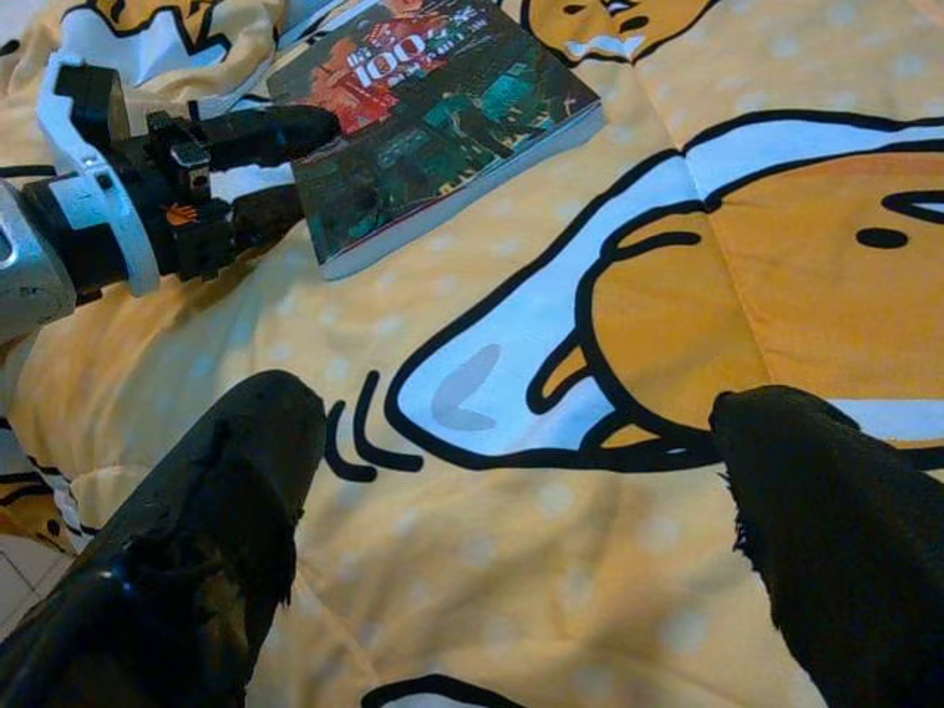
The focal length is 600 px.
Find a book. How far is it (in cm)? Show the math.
Location: (447, 96)
Endpoints: (295, 177), (534, 39)
Span in the image = sqrt((534 - 295)**2 + (177 - 39)**2) = 276 px
Actual span ~ 13.9 cm
Distance from the camera = focal length * actual span / span in the image = 600 * 13.9 / 276 = 30.2 cm
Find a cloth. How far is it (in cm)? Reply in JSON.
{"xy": [536, 357], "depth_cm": 20.1}
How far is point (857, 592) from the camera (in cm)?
6.6
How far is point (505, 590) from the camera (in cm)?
17.4
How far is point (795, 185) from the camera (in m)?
0.20
